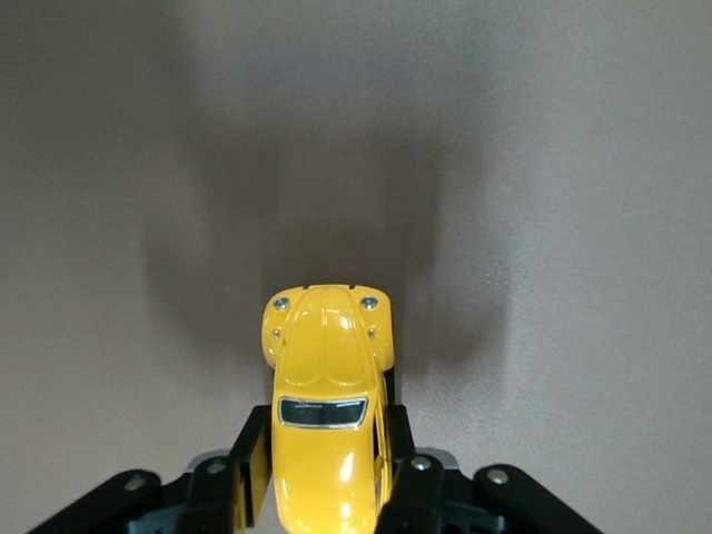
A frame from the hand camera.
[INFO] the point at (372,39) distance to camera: 0.144 meters
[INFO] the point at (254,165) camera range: 0.157 meters
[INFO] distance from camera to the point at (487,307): 0.156 meters
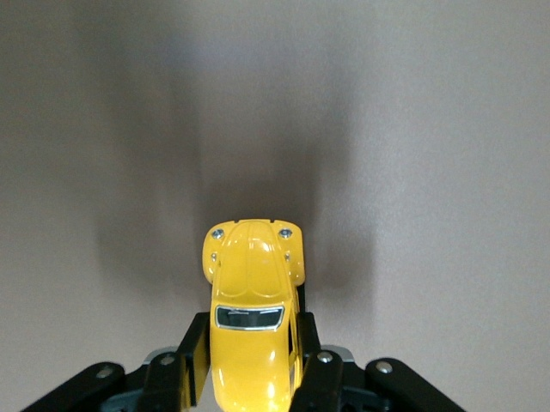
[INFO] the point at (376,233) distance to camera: 0.161 meters
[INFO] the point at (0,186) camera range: 0.167 meters
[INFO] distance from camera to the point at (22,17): 0.154 meters
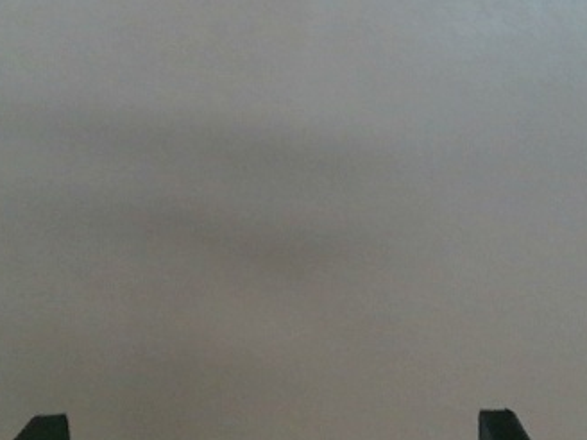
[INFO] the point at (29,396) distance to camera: 0.768 meters
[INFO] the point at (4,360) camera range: 0.763 meters
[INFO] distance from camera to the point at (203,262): 0.700 meters
